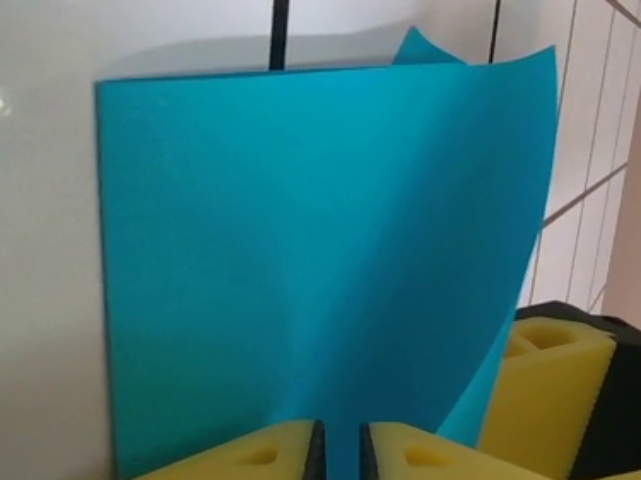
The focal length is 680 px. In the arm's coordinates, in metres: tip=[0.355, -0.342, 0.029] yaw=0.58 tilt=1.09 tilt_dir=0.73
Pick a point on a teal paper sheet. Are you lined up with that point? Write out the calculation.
Teal paper sheet: pixel (320, 234)
Going straight down, the gripper lands at: (277, 428)
Gap right in the picture: about 0.013 m
Gap up in the picture: about 0.026 m
Picture right, in the arm's axes = (cos(yaw), sin(yaw)) = (cos(0.58), sin(0.58)) = (0.836, 0.548)
Picture up, in the arm's axes = (-sin(yaw), cos(yaw)) = (-0.548, 0.836)
Move = gap right * picture right + gap up * picture up = 0.013 * (0.836, 0.548) + 0.026 * (-0.548, 0.836) = (-0.003, 0.029) m
New position = tip + move = (0.355, -0.342) + (-0.003, 0.029) = (0.352, -0.313) m
Length of the move = sqrt((-0.003)^2 + 0.029^2) = 0.029 m
Lined up (within 0.02 m)? 0.029 >= 0.02, so no
